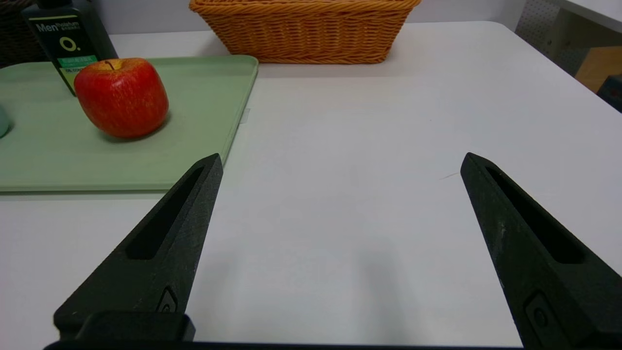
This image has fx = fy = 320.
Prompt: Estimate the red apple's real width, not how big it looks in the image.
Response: Roughly 7.5 centimetres.

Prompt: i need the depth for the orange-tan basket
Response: Roughly 40.3 centimetres.

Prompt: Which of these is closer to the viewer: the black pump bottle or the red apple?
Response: The red apple.

